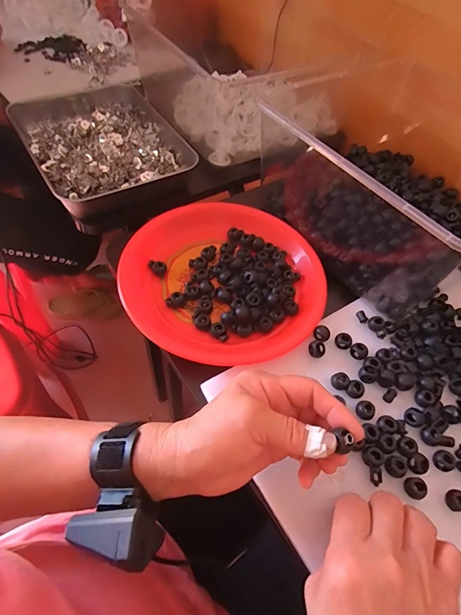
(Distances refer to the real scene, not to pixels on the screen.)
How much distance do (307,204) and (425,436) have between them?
29.8cm

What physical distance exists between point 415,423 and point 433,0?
0.52 meters

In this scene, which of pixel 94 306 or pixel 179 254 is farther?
pixel 94 306

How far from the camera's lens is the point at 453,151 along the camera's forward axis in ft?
1.71

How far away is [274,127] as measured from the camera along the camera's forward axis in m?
0.56

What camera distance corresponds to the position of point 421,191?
0.48m

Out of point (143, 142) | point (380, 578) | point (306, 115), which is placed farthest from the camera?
point (306, 115)

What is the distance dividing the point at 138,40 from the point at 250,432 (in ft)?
2.59

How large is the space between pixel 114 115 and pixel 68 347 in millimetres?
762

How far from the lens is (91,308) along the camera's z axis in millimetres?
1228

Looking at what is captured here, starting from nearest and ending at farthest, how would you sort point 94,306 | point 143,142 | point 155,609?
1. point 155,609
2. point 143,142
3. point 94,306

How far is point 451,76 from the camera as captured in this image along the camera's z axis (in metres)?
0.48

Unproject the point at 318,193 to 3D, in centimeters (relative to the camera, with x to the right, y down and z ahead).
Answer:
(11.6, -15.0, 47.1)

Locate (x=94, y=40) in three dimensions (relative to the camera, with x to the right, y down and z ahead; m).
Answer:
(-0.278, -0.548, 0.734)

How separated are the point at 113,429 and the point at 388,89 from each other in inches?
23.16

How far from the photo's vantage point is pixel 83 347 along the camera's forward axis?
112.7 cm

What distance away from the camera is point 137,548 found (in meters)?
0.23

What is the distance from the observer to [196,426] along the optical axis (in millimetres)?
257

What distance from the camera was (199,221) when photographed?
460 mm

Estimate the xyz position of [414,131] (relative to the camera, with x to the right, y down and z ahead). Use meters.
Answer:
(0.285, -0.273, 0.554)

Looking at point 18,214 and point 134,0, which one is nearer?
point 134,0

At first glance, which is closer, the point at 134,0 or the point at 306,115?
the point at 306,115

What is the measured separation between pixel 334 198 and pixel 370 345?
204 millimetres
